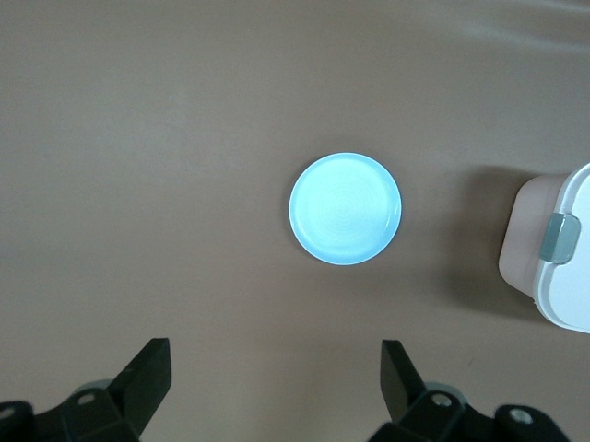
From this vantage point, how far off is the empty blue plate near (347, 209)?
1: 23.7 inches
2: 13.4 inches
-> 1
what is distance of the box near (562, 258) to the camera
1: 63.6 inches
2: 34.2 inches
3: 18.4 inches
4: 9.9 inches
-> 3
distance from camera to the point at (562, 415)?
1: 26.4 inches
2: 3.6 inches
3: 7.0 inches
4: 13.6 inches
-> 1
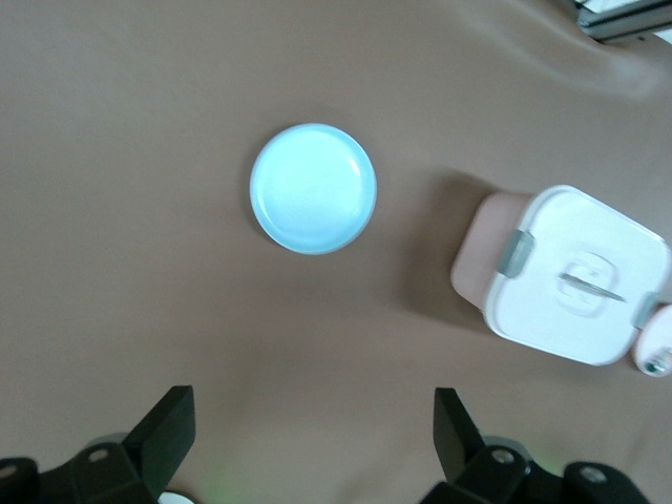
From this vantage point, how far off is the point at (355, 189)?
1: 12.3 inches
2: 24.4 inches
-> 2
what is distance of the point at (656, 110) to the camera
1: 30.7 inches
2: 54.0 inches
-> 1
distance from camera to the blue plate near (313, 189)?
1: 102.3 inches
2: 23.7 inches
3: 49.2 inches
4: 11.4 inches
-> 2
